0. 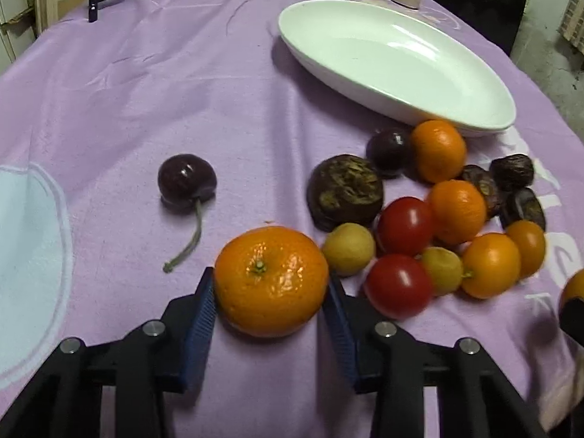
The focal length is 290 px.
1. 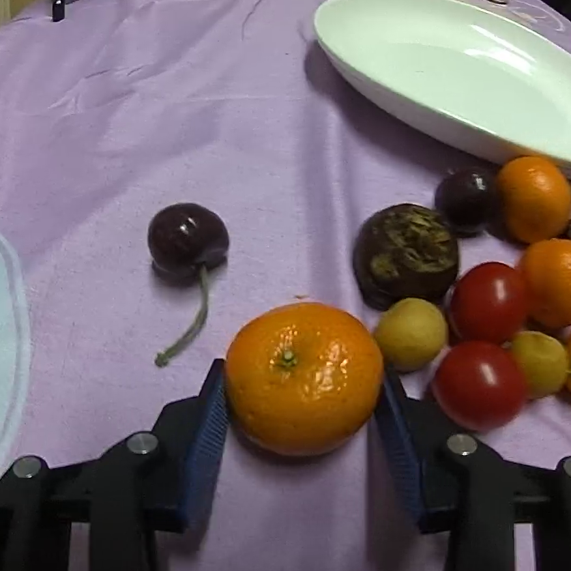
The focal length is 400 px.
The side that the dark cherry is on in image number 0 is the left.
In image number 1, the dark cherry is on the left.
